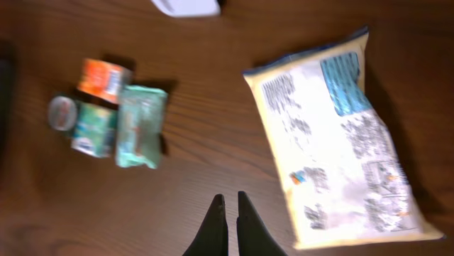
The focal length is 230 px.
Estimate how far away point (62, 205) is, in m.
0.405
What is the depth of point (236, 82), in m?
0.307
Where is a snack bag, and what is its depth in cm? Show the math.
Position in the image: (106, 77)
Edge pixels: (98, 96), (110, 63)
Size in the image = sqrt((110 - 98)^2 + (96 - 63)^2) = 35 px
True size ≈ 5.3 cm
Depth = focal length * true size / size in the image = 230 * 5.3 / 35 = 34.8 cm
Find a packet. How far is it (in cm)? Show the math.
Position in the image: (352, 206)
Edge pixels: (279, 176), (390, 137)
Size in the image = sqrt((390 - 279)^2 + (176 - 137)^2) = 118 px
True size ≈ 11.8 cm
Depth = focal length * true size / size in the image = 230 * 11.8 / 118 = 23.0 cm
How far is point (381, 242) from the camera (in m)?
0.235
